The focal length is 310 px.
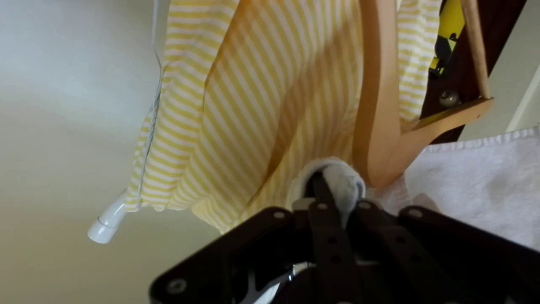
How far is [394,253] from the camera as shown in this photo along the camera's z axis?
0.091 m

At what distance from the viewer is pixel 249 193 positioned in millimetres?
215

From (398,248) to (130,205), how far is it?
7.83 inches

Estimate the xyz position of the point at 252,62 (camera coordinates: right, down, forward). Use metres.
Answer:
(-0.012, -0.054, 0.181)

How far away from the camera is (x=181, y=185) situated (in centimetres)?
21.8

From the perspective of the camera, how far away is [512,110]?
713 mm

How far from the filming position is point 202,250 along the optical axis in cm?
9.9

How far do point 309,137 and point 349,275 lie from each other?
12.5cm

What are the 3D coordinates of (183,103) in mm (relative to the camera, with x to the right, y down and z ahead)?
(-55, -31, 191)

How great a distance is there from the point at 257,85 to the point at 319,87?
0.130 feet

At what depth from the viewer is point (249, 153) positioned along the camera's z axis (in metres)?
0.203

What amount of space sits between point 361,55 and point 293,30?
46 millimetres

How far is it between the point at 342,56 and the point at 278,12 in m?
0.048

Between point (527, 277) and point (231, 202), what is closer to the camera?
point (527, 277)

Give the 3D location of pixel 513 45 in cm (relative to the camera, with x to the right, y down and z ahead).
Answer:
(58.8, -26.5, 75.7)

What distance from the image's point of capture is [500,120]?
28.62 inches

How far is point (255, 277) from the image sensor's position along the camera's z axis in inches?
4.27

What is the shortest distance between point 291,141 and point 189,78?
0.074 m

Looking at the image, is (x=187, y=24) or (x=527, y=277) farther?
(x=187, y=24)

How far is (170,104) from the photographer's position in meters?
0.193

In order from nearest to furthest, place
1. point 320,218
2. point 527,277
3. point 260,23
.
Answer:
point 527,277 < point 320,218 < point 260,23

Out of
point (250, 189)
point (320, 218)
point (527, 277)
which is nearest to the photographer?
point (527, 277)
